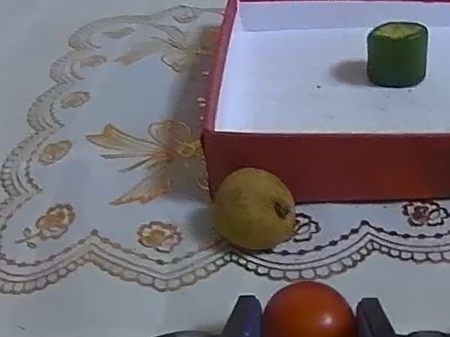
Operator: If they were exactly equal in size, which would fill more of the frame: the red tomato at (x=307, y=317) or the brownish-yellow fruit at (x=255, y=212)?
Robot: the red tomato
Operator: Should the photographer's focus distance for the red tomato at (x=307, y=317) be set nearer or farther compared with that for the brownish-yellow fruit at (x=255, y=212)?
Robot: nearer
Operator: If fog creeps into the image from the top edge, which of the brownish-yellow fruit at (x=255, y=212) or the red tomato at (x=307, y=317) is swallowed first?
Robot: the brownish-yellow fruit
